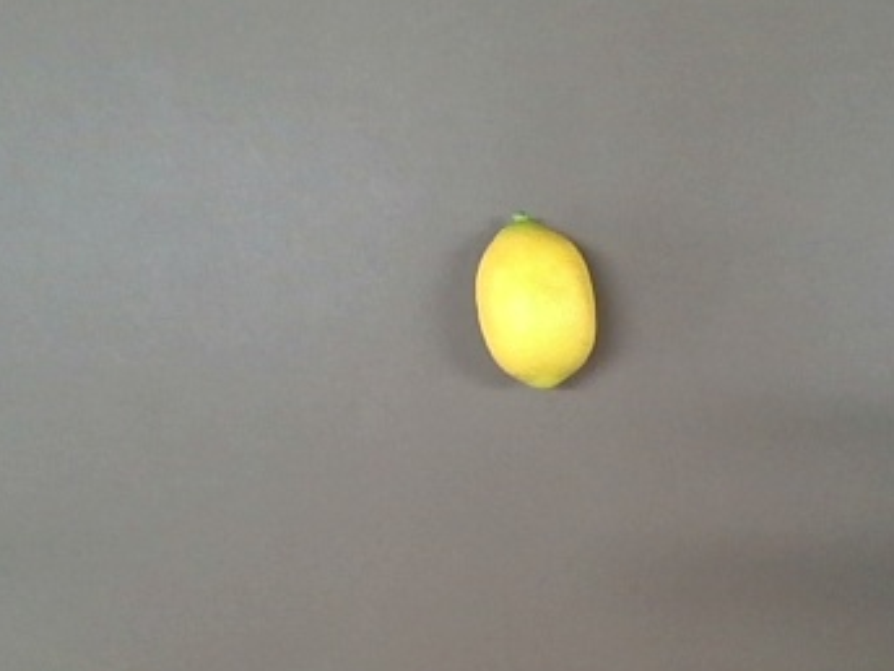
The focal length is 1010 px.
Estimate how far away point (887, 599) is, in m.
0.60
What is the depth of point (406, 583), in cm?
59.7
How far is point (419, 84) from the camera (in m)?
0.56
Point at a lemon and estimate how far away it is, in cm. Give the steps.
Location: (539, 313)
Edges: (535, 222), (535, 386)
Size in the image = 386 − 222 = 164 px
Physical size ≈ 8.6 cm
Depth = focal length × physical size ÷ size in the image = 1010 × 8.6 ÷ 164 = 53.0 cm
